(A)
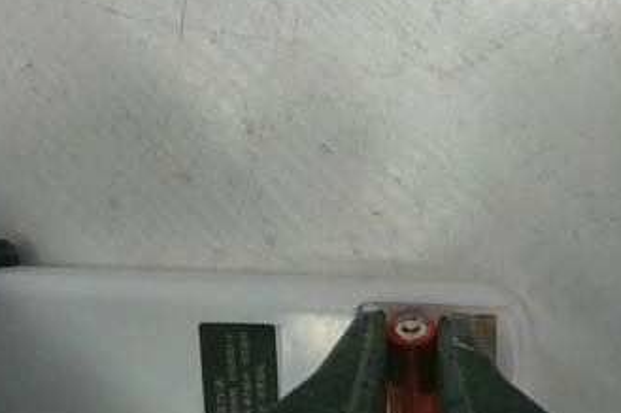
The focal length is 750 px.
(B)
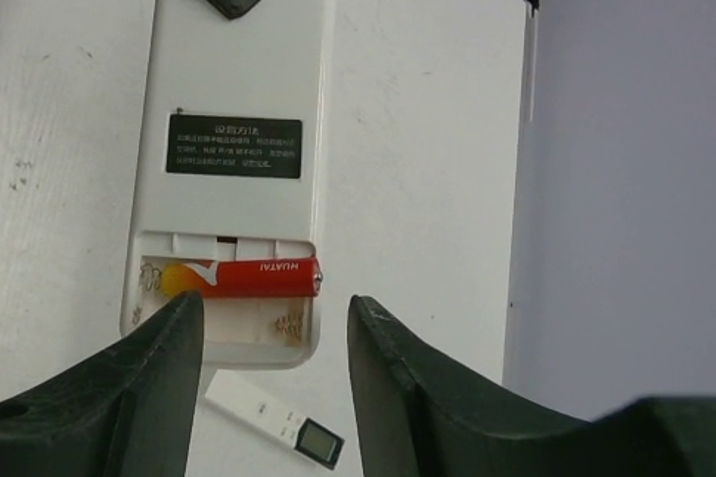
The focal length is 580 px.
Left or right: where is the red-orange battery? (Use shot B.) Left.
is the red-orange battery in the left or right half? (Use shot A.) Right.
